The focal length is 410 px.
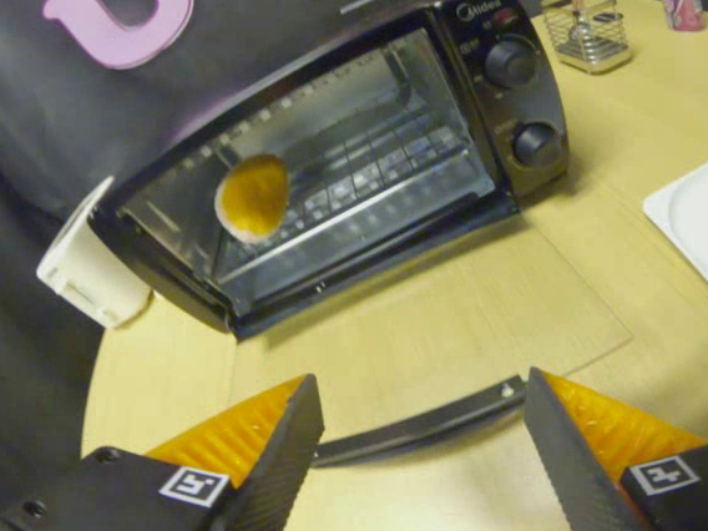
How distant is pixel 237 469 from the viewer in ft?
0.291

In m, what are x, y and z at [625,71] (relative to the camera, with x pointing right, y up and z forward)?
(0.315, 0.261, 0.353)

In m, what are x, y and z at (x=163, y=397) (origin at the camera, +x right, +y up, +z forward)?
(-0.216, -0.170, 0.400)

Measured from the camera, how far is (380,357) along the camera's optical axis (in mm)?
291

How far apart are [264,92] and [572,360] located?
0.840ft

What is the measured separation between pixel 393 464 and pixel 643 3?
85.7cm

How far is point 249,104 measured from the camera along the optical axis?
0.708 feet

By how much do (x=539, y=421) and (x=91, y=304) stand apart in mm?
616

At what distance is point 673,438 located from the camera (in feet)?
0.246

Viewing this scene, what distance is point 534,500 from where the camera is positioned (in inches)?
6.73

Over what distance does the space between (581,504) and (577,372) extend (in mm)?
155

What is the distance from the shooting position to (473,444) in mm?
215

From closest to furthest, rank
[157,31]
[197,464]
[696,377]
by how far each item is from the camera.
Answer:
[197,464] → [696,377] → [157,31]

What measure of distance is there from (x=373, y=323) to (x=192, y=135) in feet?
0.663

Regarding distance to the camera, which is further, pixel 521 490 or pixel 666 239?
pixel 666 239

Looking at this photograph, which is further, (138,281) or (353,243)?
(138,281)

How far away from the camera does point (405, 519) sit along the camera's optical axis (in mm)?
203

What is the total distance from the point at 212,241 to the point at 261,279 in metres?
0.056

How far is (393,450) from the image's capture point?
225mm

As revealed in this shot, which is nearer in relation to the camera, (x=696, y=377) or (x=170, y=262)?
(x=696, y=377)

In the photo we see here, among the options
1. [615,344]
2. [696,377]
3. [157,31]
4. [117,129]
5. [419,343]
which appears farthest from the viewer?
[117,129]

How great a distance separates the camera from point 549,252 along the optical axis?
0.271m

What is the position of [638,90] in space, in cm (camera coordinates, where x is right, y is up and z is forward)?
(30.2, 21.3, 32.2)
